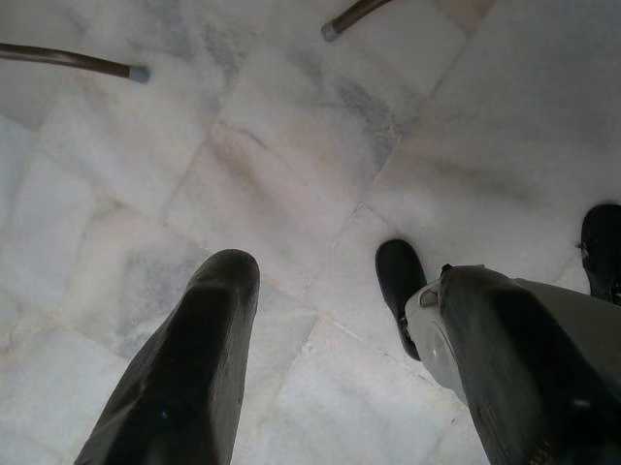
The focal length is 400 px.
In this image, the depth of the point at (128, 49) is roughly 65.6 cm.
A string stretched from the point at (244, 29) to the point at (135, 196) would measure 33.3 cm.
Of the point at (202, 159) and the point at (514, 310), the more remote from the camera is the point at (202, 159).
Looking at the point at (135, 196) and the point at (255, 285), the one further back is the point at (135, 196).
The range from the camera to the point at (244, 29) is 63.3 cm.
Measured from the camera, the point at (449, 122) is 61.1 cm away.
